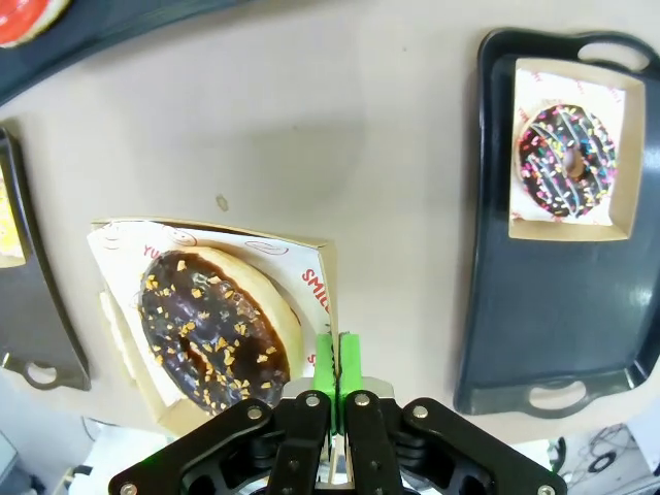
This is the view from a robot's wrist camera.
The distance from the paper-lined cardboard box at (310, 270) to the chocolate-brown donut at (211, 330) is 4.4 centimetres.
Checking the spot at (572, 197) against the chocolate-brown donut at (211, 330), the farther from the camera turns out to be the spot at (572, 197).
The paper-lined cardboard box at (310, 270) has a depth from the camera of 13.8 centimetres.
